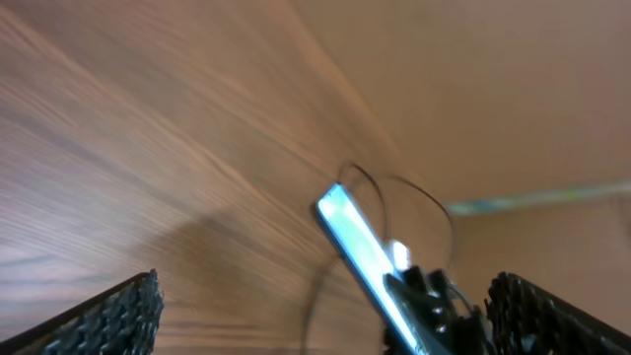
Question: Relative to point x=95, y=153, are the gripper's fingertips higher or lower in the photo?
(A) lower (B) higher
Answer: A

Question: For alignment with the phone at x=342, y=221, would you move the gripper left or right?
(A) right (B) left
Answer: A

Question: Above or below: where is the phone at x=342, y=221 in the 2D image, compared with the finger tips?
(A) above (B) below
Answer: A

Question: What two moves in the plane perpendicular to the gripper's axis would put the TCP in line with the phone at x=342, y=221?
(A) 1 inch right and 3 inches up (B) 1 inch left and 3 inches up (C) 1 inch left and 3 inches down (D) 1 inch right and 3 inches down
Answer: D

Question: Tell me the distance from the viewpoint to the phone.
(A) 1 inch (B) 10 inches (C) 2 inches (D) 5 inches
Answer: B

